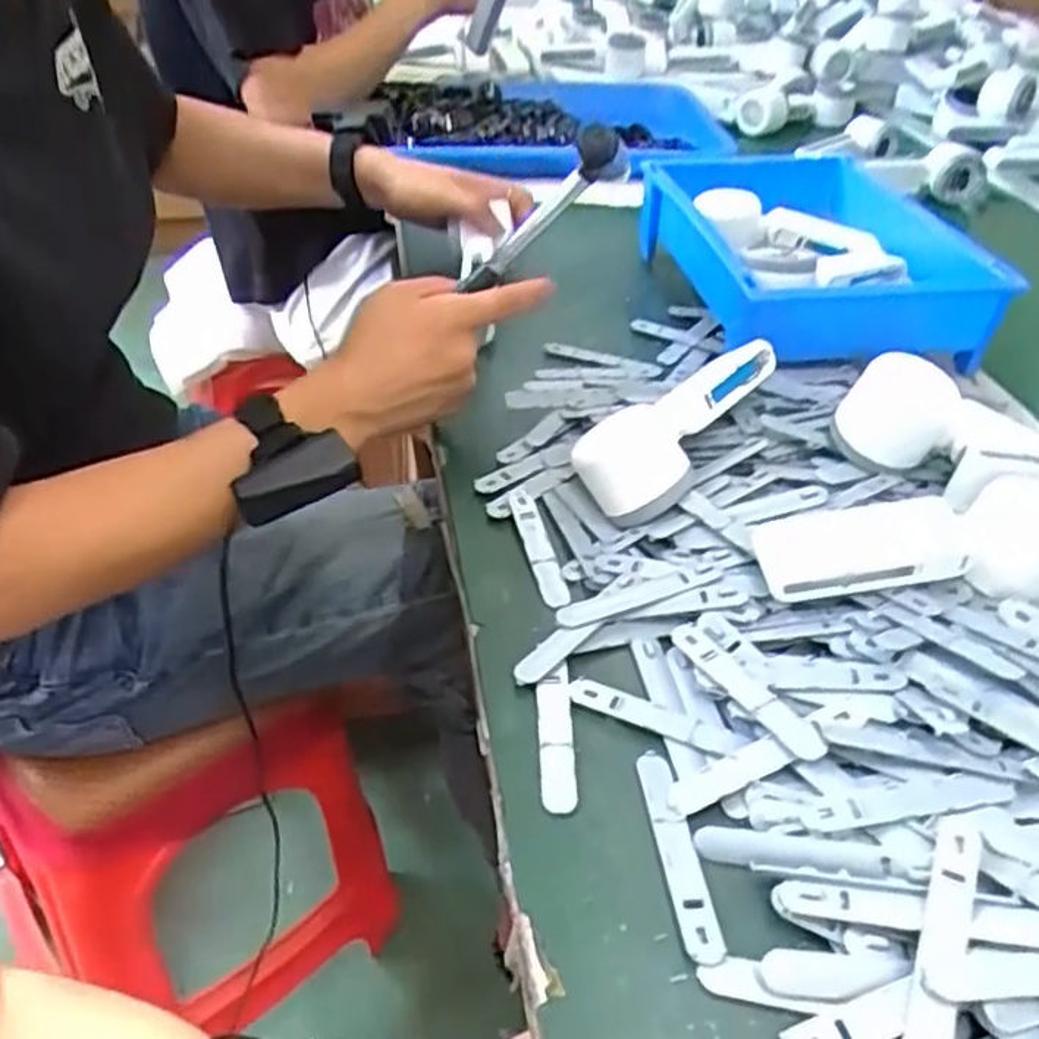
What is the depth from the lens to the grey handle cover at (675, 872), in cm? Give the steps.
Opposite edges: (649, 751), (710, 966)
Actual span across the view ≈ 9.3 cm
Span in pixels = √((710 − 649)² + (966 − 751)²) = 223 px
Focal length ≈ 880 px
Distance = focal length × actual span / span in pixels = 880 × 9.3 / 223 = 36.7 cm
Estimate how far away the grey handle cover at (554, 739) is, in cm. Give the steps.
Opposite edges: (561, 665), (567, 815)
Actual span across the view ≈ 6.9 cm
Span in pixels = √((567 − 561)² + (815 − 665)²) = 150 px
Distance = focal length × actual span / span in pixels = 880 × 6.9 / 150 = 40.5 cm
